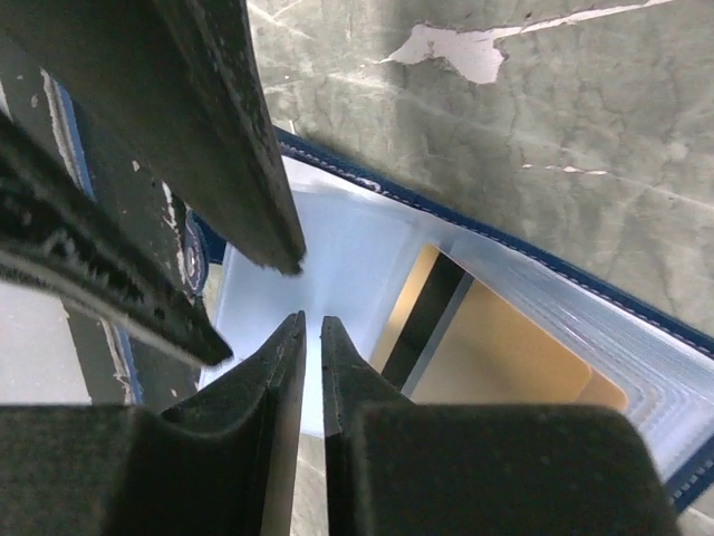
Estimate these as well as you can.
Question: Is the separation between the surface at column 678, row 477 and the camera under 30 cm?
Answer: yes

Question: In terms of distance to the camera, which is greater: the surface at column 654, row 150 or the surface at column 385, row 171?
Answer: the surface at column 385, row 171

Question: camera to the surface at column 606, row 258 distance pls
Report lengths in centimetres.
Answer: 12.9 cm

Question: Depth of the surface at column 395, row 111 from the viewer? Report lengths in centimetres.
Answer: 14.7 cm

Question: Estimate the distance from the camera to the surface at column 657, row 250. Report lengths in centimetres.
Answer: 12.3 cm

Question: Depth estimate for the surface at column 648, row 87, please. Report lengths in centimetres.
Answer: 11.4 cm

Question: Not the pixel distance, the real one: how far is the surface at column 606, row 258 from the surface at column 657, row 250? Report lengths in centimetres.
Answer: 1.1 cm

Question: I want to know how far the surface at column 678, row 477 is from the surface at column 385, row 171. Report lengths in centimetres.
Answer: 11.4 cm

